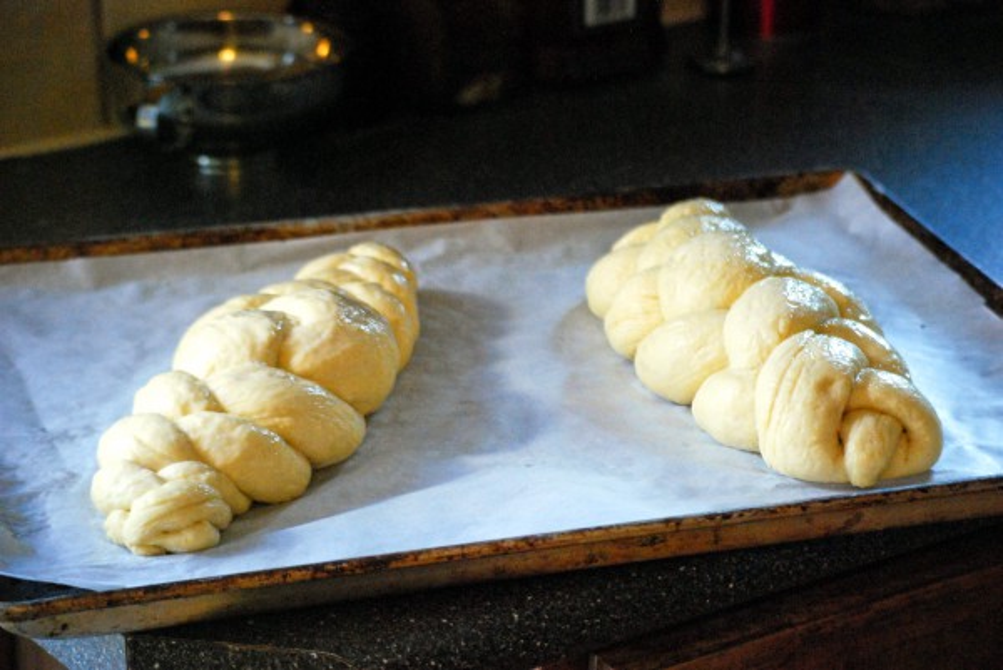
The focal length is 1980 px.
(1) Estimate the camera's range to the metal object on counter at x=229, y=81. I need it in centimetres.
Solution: Roughly 115.8 centimetres from the viewpoint.
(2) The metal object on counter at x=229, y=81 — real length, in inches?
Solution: I make the metal object on counter at x=229, y=81 about 5.0 inches.
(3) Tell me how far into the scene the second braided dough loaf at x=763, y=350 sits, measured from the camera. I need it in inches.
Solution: Looks like 35.3 inches.
